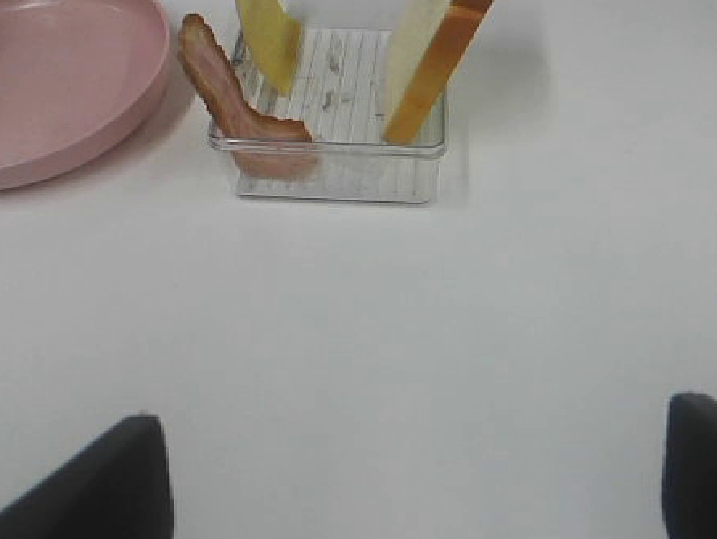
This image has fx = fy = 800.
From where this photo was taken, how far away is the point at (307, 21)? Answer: 0.588m
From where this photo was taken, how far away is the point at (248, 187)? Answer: 0.481m
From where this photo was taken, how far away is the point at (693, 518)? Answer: 0.109m
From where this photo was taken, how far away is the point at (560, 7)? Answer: 0.594m
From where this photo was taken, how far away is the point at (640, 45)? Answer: 0.563m
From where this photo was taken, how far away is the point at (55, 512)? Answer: 0.091m
